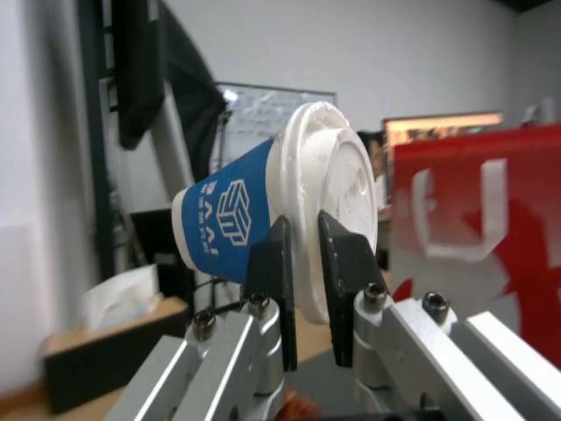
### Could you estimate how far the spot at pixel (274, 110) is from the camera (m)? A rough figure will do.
2.75m.

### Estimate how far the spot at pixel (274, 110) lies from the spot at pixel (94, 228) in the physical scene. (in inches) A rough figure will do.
88in.

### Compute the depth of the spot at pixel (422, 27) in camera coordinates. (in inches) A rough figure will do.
147in.

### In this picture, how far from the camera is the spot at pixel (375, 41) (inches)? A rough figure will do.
133in.

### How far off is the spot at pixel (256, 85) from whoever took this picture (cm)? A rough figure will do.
271cm.

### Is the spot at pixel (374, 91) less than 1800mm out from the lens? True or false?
False.

